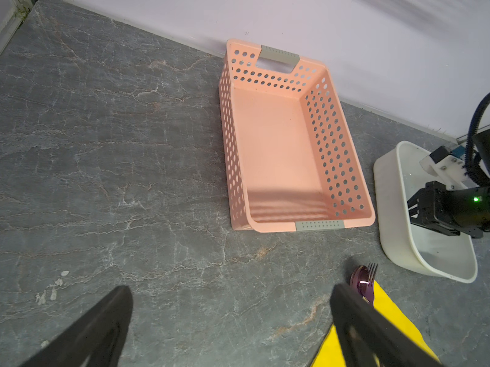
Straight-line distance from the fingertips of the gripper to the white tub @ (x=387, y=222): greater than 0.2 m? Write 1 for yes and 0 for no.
1
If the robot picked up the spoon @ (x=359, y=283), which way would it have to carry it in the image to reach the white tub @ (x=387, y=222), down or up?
Up.
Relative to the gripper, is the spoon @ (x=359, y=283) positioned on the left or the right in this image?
Right.
